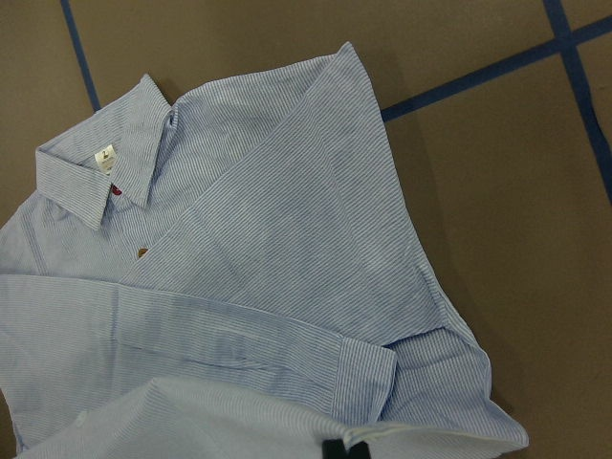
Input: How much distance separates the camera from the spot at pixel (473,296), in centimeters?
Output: 32.6 cm
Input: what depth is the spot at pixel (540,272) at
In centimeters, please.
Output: 30.9 cm
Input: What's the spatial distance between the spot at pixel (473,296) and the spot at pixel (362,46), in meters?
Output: 0.207 m
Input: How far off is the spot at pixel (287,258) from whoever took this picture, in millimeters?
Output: 369 mm
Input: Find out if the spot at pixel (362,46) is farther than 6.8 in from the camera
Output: yes
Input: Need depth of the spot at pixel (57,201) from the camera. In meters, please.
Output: 0.447 m
